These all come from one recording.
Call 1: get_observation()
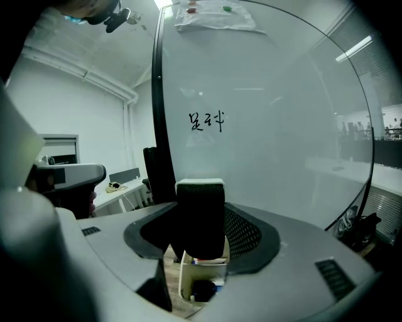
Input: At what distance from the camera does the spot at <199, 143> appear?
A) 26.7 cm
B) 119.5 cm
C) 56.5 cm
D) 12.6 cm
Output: D
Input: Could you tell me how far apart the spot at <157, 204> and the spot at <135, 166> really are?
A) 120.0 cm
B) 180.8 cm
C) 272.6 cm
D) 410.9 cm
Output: C
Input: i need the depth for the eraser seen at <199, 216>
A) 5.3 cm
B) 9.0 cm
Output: B
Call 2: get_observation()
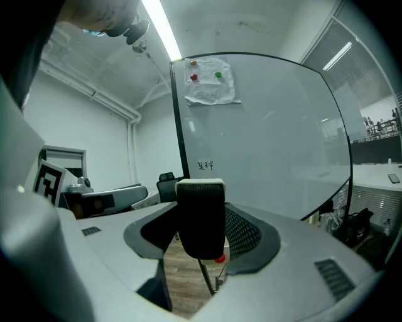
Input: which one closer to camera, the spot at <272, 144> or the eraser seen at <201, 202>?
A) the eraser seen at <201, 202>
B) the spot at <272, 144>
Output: A
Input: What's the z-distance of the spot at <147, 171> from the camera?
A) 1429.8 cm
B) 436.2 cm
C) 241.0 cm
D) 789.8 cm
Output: C
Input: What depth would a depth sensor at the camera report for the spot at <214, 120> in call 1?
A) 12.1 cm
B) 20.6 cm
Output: A
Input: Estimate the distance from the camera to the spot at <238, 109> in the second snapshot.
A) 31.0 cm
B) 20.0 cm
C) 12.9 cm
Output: A
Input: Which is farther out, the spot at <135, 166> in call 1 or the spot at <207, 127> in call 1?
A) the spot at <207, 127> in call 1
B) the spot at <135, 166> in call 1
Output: B
